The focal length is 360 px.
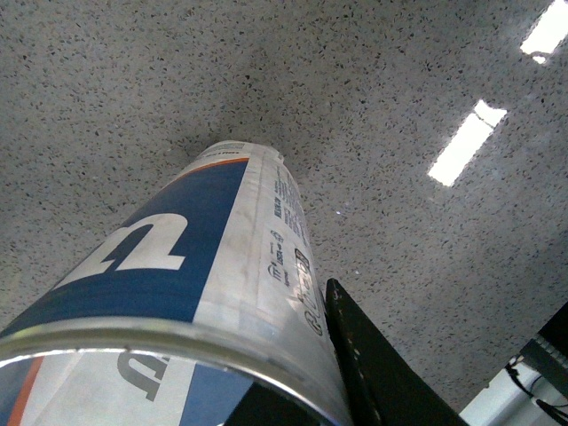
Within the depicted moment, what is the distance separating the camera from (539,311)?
29.3 cm

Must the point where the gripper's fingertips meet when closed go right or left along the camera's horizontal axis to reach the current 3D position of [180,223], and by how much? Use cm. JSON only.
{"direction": "left", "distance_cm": 3.3}

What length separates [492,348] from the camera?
303mm

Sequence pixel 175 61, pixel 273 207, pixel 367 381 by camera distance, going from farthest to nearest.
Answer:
pixel 175 61 > pixel 273 207 > pixel 367 381

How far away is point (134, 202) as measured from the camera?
24.8 cm

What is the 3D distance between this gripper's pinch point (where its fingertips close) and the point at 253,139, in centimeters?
15.8

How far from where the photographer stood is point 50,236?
254 mm

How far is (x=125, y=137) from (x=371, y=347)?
21.9 cm

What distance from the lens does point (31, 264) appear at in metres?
0.26

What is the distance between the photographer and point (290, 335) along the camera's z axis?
0.07 m

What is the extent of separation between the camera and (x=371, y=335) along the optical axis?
73 mm

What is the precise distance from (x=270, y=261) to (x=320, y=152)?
176 millimetres

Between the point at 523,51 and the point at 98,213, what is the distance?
306 millimetres

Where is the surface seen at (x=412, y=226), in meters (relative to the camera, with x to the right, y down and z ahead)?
(0.096, 0.006, 0.264)

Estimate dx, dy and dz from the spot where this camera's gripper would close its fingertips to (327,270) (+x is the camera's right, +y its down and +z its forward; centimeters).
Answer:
(2.5, 1.9, 17.1)

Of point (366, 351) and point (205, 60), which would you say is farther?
point (205, 60)

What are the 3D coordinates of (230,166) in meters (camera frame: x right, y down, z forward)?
(-0.020, -0.020, 0.134)

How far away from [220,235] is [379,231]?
8.04 inches

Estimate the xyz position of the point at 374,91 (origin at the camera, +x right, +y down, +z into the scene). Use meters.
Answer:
(0.059, -0.083, 0.231)

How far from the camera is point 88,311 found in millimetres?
60

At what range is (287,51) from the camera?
221 mm

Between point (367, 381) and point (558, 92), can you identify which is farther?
point (558, 92)

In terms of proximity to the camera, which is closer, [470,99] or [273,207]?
[273,207]

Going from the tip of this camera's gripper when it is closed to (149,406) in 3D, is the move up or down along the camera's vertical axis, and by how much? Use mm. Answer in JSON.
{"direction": "down", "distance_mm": 37}

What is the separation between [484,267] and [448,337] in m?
0.07

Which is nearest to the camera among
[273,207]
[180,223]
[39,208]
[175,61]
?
[180,223]

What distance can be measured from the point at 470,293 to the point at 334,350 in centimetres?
25.4
